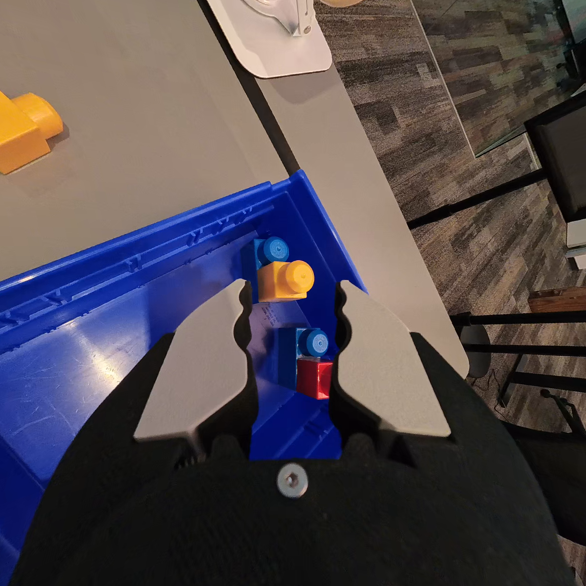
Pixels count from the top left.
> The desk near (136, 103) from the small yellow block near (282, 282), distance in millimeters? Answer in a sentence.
I get 231 millimeters.
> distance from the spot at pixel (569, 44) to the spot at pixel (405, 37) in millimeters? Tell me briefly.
Around 4813 millimeters, point to point.
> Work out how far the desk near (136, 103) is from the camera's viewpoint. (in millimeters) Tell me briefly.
Depth: 260 millimeters.
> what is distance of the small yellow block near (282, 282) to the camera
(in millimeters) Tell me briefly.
Depth: 215 millimeters.
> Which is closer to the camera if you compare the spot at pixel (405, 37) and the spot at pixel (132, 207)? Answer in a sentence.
It looks like the spot at pixel (132, 207) is nearer.
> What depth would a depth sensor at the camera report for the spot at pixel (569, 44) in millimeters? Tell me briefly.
Around 4202 millimeters.
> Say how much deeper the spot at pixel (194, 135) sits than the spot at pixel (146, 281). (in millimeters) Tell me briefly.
Something like 48 millimeters.
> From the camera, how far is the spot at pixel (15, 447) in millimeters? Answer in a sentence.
I'd estimate 188 millimeters.
